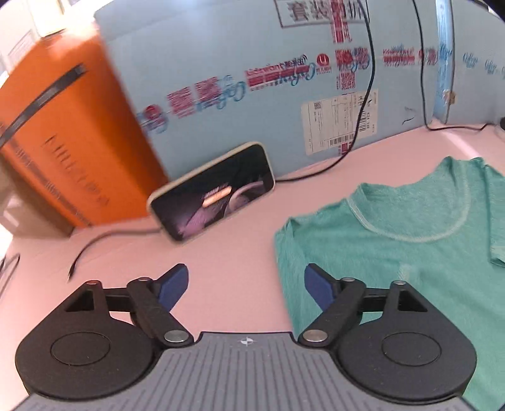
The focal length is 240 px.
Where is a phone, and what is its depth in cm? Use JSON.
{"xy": [192, 203], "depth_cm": 26.3}
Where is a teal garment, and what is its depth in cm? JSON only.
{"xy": [434, 233], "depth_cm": 19.7}
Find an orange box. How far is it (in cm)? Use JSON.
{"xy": [78, 143], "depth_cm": 21.7}
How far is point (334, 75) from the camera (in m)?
0.238
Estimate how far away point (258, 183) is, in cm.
29.1
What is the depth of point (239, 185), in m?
0.280
